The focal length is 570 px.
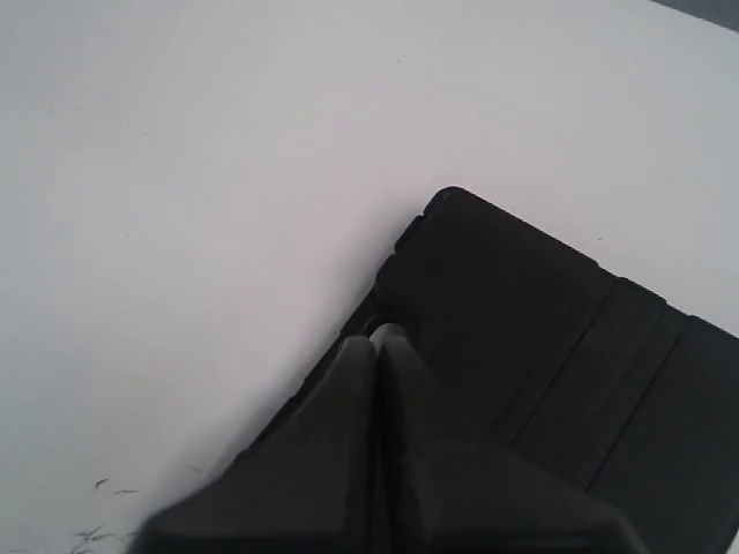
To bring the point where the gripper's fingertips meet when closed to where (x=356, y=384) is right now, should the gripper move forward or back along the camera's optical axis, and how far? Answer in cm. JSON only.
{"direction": "back", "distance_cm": 2.6}

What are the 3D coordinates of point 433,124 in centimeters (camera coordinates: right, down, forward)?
(4.8, -9.4, 41.7)

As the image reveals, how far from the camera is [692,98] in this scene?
39.0 cm

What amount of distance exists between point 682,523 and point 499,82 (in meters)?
0.298

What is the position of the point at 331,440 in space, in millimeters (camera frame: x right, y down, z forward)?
(-5, 25, 76)

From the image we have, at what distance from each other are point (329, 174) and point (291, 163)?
0.032 metres

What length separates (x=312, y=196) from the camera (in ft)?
1.355

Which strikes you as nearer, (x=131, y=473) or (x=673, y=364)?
(x=673, y=364)

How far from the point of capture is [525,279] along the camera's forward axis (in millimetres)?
310

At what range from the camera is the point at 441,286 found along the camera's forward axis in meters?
0.320

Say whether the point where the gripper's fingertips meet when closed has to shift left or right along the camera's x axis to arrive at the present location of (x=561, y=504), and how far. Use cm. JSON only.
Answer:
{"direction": "right", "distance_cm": 1.8}

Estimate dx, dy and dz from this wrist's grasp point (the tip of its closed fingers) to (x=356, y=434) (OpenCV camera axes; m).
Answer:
(-0.003, -0.009, -0.042)

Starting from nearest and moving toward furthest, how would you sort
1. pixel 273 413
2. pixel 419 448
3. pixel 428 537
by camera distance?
pixel 428 537 → pixel 419 448 → pixel 273 413

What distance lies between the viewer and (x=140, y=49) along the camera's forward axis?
0.490 metres

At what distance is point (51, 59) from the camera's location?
50.3 centimetres

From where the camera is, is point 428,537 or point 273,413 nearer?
point 428,537

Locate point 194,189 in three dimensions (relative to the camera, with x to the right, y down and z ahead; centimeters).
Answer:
(-13.1, -4.8, 43.2)

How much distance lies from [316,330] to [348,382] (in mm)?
287

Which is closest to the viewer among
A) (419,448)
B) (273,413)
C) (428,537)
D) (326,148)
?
(428,537)

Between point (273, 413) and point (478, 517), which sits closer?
point (478, 517)

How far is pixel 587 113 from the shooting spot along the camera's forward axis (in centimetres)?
39.9

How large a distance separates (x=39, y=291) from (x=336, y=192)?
231 mm

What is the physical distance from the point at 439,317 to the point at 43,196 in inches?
13.23

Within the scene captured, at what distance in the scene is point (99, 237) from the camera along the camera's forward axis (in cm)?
43.1

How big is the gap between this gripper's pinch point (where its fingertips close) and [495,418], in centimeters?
18.6

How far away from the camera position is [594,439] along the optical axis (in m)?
0.273

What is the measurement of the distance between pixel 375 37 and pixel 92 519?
393 mm
